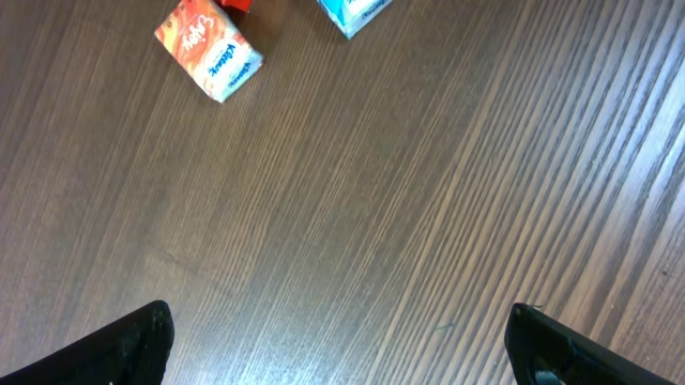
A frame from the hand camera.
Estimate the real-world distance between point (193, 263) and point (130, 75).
18.1 cm
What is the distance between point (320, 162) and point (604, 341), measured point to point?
24.4 cm
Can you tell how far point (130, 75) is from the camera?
31.4 cm
